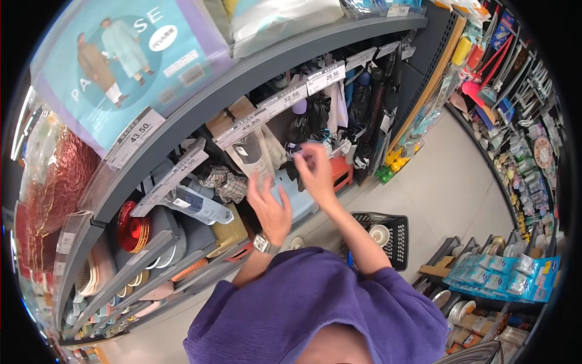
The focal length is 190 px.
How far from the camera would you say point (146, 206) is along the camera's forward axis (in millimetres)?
283

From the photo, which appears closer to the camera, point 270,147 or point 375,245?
point 375,245

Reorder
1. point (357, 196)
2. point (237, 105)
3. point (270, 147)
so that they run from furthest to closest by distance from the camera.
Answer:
point (357, 196) → point (270, 147) → point (237, 105)

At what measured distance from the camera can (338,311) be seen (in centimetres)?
21.3

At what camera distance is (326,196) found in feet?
1.43

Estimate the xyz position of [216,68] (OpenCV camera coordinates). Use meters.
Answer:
(-0.085, -0.146, 0.180)

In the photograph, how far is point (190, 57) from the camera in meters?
0.14

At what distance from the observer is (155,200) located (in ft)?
0.95

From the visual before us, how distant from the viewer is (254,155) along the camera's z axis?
0.45m

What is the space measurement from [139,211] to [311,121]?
491mm

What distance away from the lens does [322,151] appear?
431 mm

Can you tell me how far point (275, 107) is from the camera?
0.31 m

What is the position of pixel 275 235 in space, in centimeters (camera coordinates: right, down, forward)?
(-2.7, 11.1, 43.6)

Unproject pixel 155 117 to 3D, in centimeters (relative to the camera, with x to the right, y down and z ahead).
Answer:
(-16.1, -8.7, 17.3)

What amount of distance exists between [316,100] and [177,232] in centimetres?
52.7

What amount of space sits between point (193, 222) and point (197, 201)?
0.26m

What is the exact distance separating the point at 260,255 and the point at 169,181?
0.916ft

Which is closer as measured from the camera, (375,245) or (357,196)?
(375,245)

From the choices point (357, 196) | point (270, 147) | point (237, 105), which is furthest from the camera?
point (357, 196)

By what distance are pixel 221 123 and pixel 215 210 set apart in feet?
0.90

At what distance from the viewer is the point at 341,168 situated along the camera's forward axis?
1.11m

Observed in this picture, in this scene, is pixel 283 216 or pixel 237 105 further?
pixel 283 216

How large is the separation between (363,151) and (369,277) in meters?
0.65
